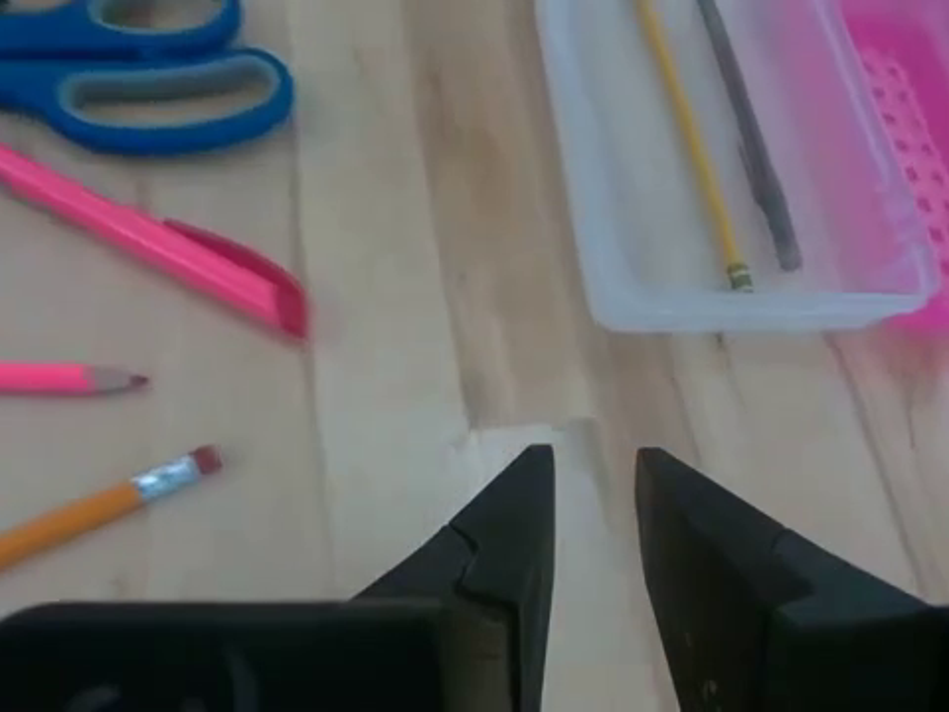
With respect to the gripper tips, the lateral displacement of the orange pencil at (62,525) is 5 in to the left.
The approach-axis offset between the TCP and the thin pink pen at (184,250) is 3 in.
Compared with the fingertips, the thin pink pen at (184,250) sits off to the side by 4 in to the left.
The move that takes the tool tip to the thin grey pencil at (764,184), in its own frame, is 3 in to the right, 1 in up and 7 in forward.
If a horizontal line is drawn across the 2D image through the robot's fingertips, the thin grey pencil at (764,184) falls above it.
